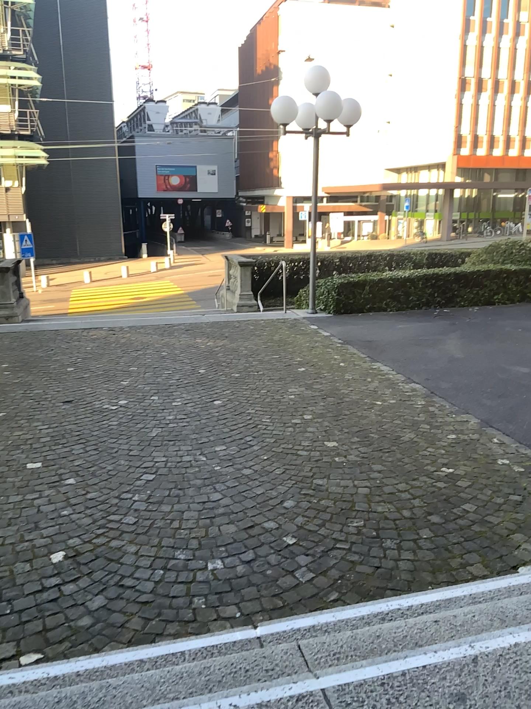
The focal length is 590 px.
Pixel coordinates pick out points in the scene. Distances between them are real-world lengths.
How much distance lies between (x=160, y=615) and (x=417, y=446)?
2.74 meters

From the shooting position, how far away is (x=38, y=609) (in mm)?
2855

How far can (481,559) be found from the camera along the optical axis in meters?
3.30

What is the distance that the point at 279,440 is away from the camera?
4988mm

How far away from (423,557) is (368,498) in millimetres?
711

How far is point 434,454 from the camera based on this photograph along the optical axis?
4.71m

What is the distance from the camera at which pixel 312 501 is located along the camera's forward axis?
3.99 metres

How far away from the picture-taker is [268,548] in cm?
344

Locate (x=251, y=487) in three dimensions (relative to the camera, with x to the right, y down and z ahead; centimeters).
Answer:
(-9, 100, 418)

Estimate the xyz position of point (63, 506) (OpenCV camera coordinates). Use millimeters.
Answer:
(-1314, 1047, 3852)

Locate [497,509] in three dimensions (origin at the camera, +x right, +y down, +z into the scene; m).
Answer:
(1.52, 1.06, 3.83)

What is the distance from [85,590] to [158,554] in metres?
0.47

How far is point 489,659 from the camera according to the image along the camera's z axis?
6.61 ft

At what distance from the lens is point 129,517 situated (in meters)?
3.74

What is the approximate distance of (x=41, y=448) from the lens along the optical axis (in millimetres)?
4754
